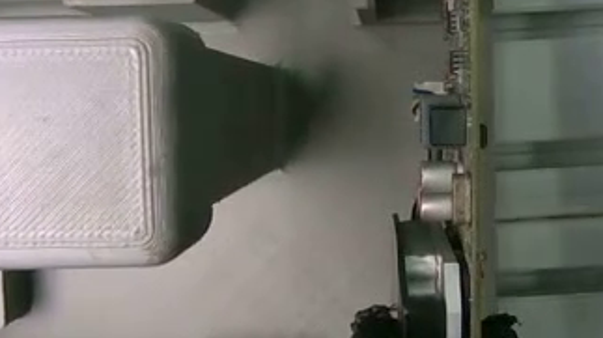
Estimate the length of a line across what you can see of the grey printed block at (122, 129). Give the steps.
True size ≈ 2.8 cm
Endpoints: (119, 16), (126, 266)
Size in the image = √((126 - 119)² + (266 - 16)²) = 250 px
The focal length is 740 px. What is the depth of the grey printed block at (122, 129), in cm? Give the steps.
Distance = focal length · true size / size in the image = 740 · 2.8 / 250 = 8.3 cm
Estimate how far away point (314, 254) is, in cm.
22.2
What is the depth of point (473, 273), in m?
0.140
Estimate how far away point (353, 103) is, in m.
0.220
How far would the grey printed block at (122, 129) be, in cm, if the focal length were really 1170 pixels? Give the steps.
Distance = focal length · true size / size in the image = 1170 · 2.8 / 250 = 13.1 cm
